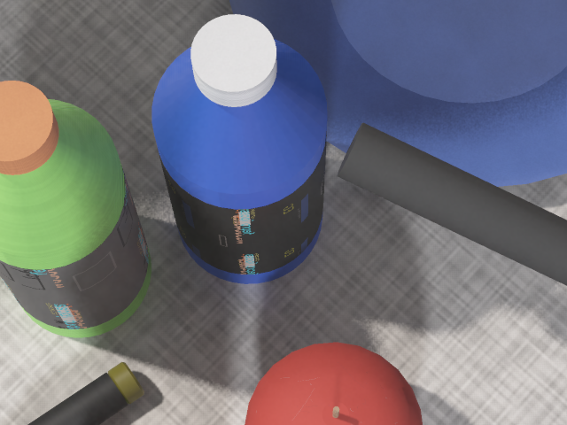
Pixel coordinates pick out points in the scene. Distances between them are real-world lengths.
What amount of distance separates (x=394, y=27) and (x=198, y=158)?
0.622ft

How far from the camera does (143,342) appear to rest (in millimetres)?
636

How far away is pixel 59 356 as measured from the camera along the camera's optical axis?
63.4 centimetres

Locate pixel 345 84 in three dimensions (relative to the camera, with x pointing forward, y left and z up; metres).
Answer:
(0.666, -0.029, 0.060)

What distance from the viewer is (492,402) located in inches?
24.61

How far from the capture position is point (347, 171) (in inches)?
20.19

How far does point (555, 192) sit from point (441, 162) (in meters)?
0.156

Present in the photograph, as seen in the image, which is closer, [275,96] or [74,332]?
[275,96]

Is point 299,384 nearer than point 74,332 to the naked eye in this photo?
Yes

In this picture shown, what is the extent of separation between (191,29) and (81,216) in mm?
193

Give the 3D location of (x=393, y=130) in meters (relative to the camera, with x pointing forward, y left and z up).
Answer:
(0.654, -0.051, 0.038)

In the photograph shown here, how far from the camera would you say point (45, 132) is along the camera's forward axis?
1.584 ft

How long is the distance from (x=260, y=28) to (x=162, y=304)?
0.184 metres

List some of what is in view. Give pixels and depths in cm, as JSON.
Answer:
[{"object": "bottle", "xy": [243, 150], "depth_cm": 52.1}]

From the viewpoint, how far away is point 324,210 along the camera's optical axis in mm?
656

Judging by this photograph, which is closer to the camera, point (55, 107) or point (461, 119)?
point (55, 107)

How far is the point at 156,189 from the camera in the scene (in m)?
0.660

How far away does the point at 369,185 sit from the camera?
51.5cm
